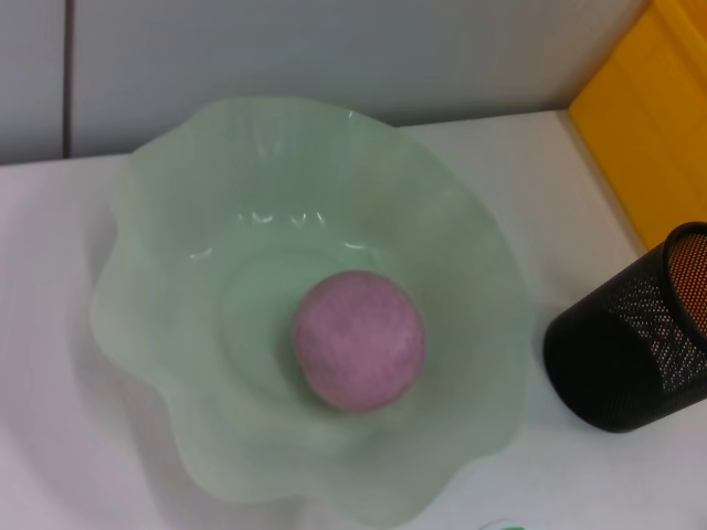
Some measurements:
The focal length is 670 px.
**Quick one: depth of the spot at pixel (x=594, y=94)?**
19.7 inches

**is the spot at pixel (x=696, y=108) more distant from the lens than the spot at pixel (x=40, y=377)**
yep

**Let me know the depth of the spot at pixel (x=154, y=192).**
12.4 inches

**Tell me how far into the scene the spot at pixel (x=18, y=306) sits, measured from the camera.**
12.4 inches

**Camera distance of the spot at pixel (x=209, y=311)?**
13.4 inches

